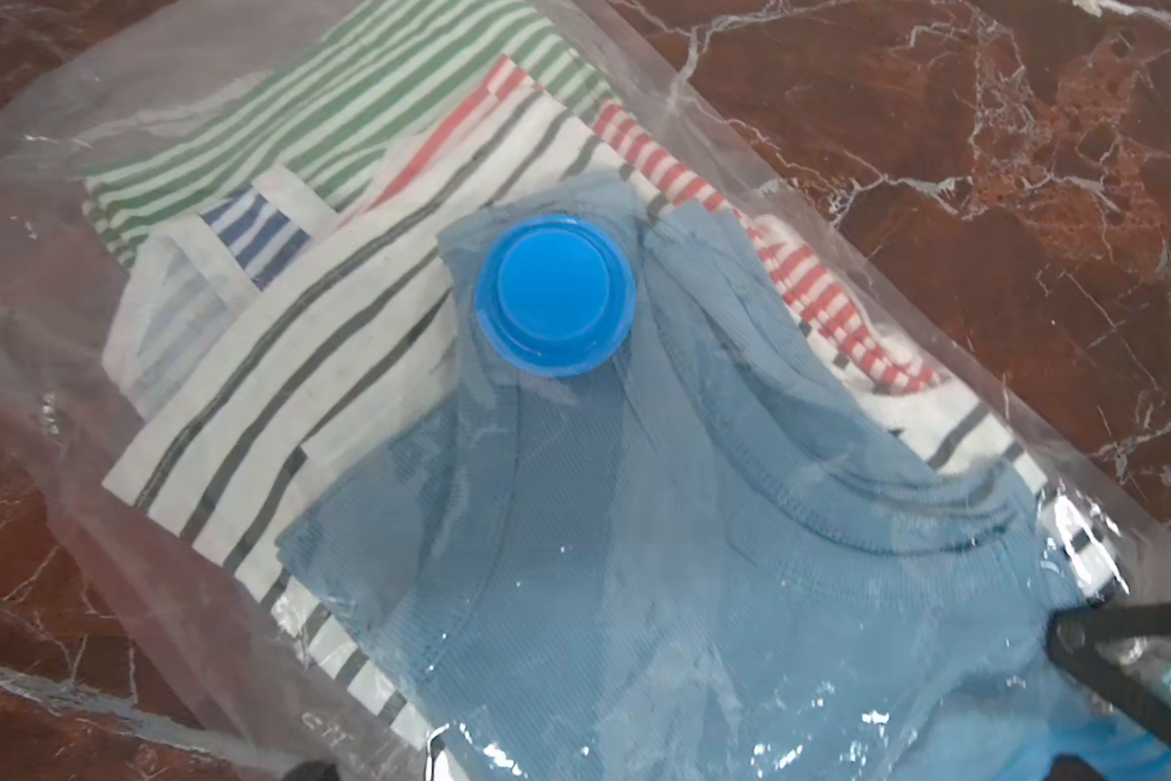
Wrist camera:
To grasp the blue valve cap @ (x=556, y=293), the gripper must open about 0.056 m.
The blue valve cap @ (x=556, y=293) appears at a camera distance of 0.242 m.
